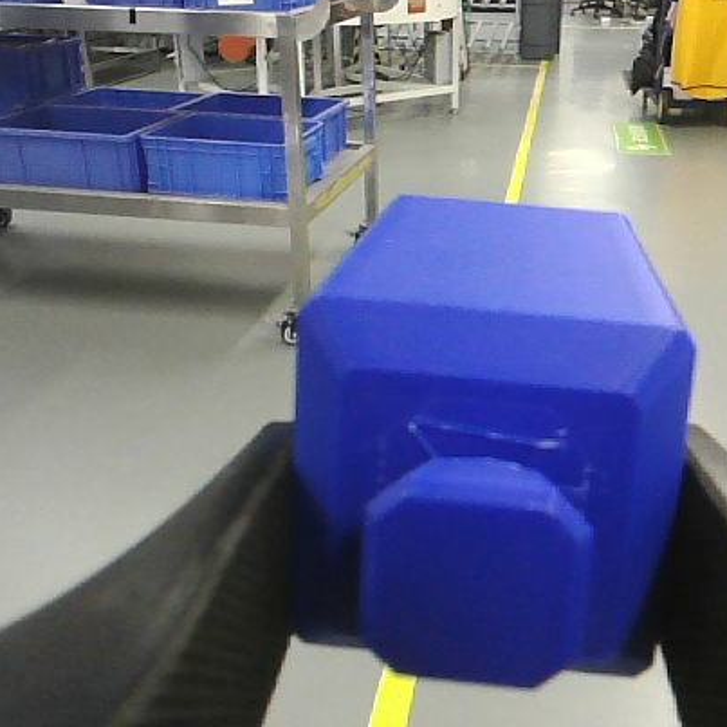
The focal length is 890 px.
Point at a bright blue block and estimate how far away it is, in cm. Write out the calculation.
Location: (496, 385)
Edge pixels: (295, 425), (687, 460)
Size in pixels = √((687 − 295)² + (460 − 425)²) = 394 px
Actual size ≈ 4.7 cm
Depth = focal length × actual size / size in pixels = 890 × 4.7 / 394 = 10.6 cm
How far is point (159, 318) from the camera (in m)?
2.585
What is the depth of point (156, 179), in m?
2.423
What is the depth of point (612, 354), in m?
0.100
